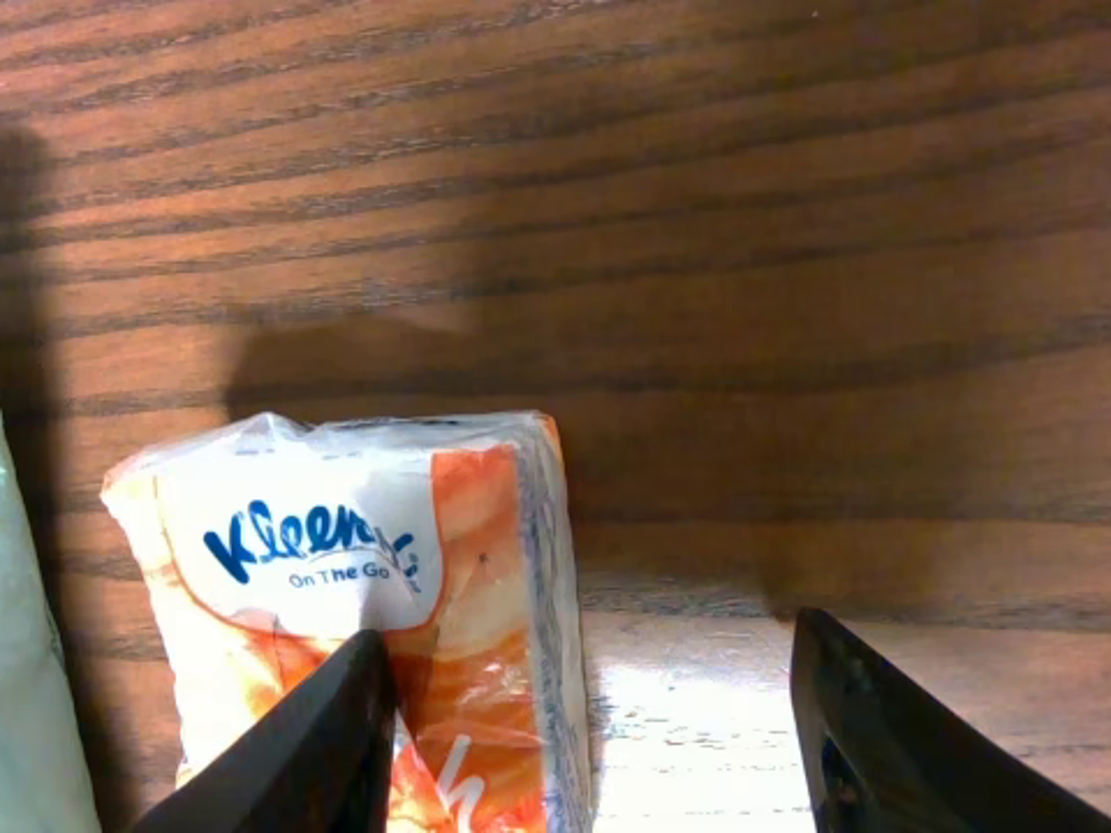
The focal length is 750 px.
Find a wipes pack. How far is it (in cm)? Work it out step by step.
Position in the image: (318, 533)
Edges: (159, 629), (576, 618)
Size in the image = sqrt((576 - 159)^2 + (629 - 618)^2) = 417 px
Real size: about 5.5 cm
Depth = focal length * real size / size in the image = 750 * 5.5 / 417 = 9.9 cm
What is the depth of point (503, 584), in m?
0.090
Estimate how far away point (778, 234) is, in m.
0.097
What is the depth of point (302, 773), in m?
0.066
